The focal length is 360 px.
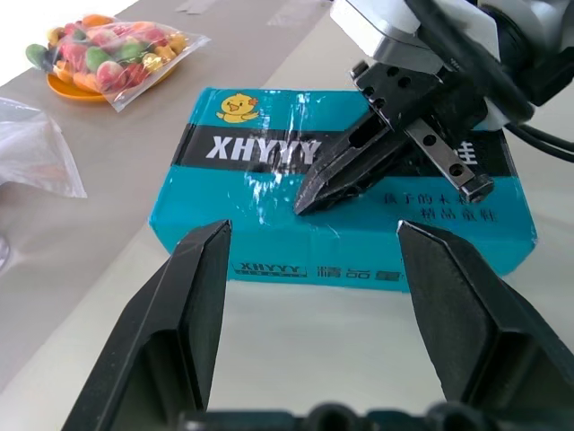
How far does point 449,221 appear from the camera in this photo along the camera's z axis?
0.649ft

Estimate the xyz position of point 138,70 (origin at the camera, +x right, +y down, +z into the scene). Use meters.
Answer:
(-0.179, -0.179, 0.427)

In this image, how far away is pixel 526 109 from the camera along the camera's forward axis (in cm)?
12.8

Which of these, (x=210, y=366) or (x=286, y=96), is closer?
(x=210, y=366)

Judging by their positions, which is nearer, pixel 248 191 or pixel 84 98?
pixel 248 191

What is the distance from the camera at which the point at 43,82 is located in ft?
1.653

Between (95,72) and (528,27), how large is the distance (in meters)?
0.447

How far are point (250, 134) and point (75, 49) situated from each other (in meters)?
0.341

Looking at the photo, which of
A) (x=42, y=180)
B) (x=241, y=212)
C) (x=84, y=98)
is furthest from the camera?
(x=84, y=98)

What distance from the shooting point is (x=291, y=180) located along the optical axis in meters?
0.224

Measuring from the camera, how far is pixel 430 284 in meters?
0.082

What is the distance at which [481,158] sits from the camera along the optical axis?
0.738ft

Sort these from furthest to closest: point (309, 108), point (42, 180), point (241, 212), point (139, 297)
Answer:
point (42, 180)
point (309, 108)
point (241, 212)
point (139, 297)

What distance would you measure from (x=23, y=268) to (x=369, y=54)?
341 mm

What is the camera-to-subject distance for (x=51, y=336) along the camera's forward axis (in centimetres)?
27.1

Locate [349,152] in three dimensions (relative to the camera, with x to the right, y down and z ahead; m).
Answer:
(0.034, -0.035, 0.191)

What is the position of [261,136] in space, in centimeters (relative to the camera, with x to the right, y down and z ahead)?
(-1.7, -5.8, 25.2)

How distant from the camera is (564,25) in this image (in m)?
0.157

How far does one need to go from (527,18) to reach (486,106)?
4.2cm

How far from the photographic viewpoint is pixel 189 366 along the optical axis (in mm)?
63

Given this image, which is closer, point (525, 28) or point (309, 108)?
point (525, 28)
